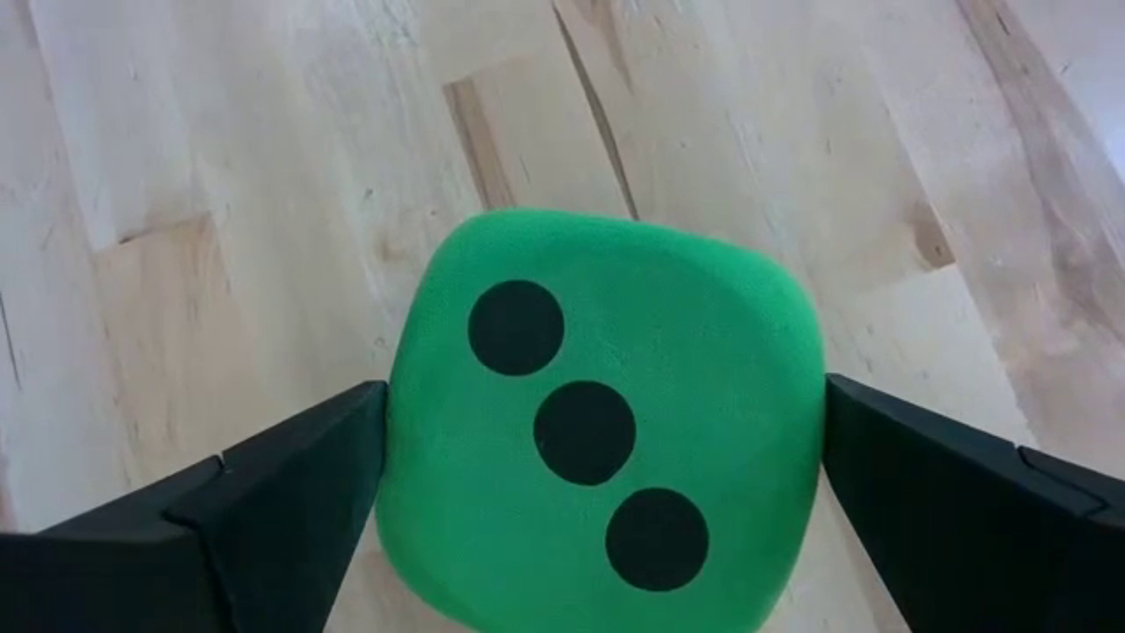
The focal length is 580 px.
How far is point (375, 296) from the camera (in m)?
0.185
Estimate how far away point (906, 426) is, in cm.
8.2
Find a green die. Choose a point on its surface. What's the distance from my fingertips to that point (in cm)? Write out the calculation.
Where the fingertips would meet: at (615, 411), depth ≈ 10.9 cm
Green die: at (598, 422), depth ≈ 9.9 cm
Forward = object depth − fingertip depth = 9.9 − 10.9 = -1.0 cm
Right of the fingertips ≈ -0.4 cm
Down from the fingertips ≈ 0.0 cm
Straight-line distance = √(forward² + right² + down²) = √((-1.0)² + (-0.4)² + 0.0²) = 1.1 cm
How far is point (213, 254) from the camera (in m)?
0.190
